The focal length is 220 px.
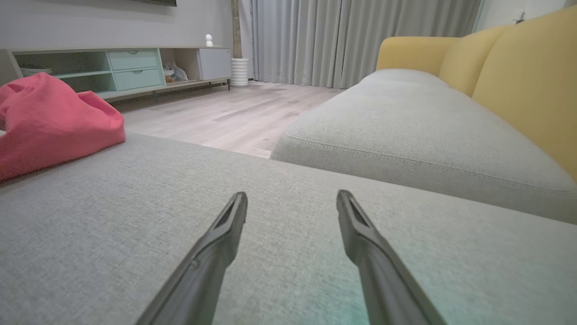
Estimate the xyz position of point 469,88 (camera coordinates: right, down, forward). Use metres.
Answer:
(0.960, -0.489, 1.148)

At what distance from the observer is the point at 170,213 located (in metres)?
0.158

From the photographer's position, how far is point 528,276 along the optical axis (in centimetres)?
12.2

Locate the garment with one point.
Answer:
[49,117]

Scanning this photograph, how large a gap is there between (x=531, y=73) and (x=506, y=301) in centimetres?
87.4

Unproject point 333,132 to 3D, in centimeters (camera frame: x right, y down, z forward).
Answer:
(9.2, -9.9, 45.2)

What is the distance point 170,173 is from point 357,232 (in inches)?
7.78

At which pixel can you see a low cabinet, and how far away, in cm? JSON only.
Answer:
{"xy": [126, 67], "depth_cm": 174.6}

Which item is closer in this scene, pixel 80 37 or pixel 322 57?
pixel 80 37

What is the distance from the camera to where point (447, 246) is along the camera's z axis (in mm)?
143

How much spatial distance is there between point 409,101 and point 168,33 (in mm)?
2722

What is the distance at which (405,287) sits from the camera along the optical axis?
0.206 feet

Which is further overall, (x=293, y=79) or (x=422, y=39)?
(x=293, y=79)

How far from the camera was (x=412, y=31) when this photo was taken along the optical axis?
2.726m

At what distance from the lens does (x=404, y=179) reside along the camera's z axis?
382 millimetres

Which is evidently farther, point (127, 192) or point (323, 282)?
point (127, 192)

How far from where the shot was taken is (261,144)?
1320 millimetres

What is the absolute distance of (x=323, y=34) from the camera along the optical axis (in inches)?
123.58

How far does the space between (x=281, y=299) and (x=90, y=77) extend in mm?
2503
